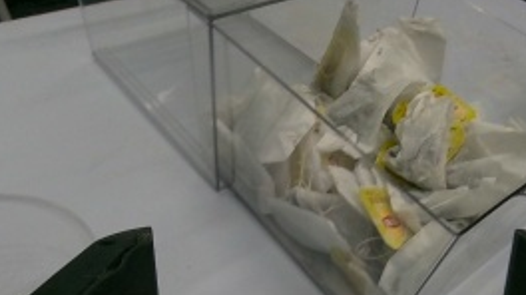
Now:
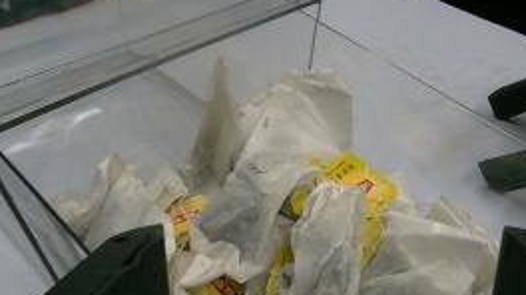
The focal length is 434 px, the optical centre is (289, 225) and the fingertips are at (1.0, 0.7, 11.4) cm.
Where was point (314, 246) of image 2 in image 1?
[415, 132]
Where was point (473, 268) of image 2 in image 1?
out of view
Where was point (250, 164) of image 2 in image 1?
[368, 76]
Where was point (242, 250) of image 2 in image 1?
[358, 134]
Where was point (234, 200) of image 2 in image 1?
[356, 97]
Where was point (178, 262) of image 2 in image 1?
[312, 136]
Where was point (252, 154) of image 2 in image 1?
[369, 70]
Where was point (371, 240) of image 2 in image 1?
[455, 143]
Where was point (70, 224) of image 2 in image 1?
[226, 112]
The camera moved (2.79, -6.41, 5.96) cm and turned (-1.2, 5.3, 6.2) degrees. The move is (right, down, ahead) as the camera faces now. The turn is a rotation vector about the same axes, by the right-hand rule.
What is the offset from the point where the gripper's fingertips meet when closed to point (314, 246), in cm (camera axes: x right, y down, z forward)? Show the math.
Match in image 1: (415, 132)
Lens distortion: small
With the camera's turn undone = (415, 132) rotated by (1.2, -5.3, -6.2) degrees = (362, 114)
Shift in y = 114 − 246 = -132 px
Pixels from centre = 114 − 225 = -111 px
Depth = (focal length × move down − pixels from centre × move ahead) / shift = (434 × (-6.41) − (-111) × 5.96) / (-132) = (-2781.94 − (-661.56)) / (-132) = -2120.38 / (-132) = 16.1 cm
Right of the camera = (x − centre x) × depth / focal length = (314 − 289) × 16.1 / 434 = 0.9 cm
Down from the camera = (y − centre y) × depth / focal length = (246 − 225) × 16.1 / 434 = 0.8 cm
From the fingertips = (right, down, depth) − fingertips = (0.9, 0.8, 16.1) − (1.0, 0.7, 11.4) = (-0.1, 0.1, 4.7) cm
Is that point where the fingertips would close? no
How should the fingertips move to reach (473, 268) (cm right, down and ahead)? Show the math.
Match in image 1: out of view, so can't triangulate
Depth ≈ 15.7 cm
Right of the camera = (x − centre x) × depth / focal length = (473 − 289) × 15.7 / 434 = 6.7 cm
Down from the camera = (y − centre y) × depth / focal length = (268 − 225) × 15.7 / 434 = 1.6 cm
From the fingertips = (right, down, depth) − fingertips = (6.7, 1.6, 15.7) − (1.0, 0.7, 11.4) = (5.7, 0.9, 4.3) cm
Is that point where the fingertips would close? no
